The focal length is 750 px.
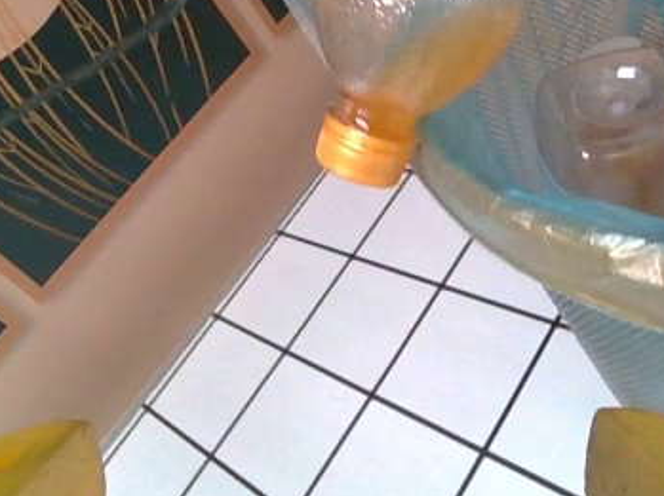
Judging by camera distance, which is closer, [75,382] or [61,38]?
[61,38]

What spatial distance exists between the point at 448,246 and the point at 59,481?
54.4cm

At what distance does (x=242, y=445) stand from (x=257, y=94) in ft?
1.193

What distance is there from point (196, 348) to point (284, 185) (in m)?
0.222

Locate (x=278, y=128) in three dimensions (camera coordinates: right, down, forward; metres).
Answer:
(-0.058, -0.130, 0.804)

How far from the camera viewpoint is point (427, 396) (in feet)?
1.759

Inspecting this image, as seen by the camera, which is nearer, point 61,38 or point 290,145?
point 61,38

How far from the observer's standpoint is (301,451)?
56.0cm

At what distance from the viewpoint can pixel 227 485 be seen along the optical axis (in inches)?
22.61

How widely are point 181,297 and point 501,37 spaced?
23.24 inches

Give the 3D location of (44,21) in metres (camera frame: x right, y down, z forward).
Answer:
(-0.243, -0.191, 0.615)

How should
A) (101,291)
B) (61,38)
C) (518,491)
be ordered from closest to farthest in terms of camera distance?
(518,491)
(61,38)
(101,291)

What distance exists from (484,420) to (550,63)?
25.2 cm

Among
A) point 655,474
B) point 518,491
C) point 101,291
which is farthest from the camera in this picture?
point 101,291

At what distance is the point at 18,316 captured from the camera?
66.0 cm

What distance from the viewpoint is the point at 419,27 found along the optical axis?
20.4cm

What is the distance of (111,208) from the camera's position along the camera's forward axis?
69.6 centimetres

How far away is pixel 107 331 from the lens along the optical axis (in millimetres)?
720

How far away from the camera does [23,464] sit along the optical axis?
7.9cm

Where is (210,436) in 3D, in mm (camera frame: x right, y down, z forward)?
(-97, 149, 614)

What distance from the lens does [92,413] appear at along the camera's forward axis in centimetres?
72.8

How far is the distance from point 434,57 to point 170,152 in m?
0.548
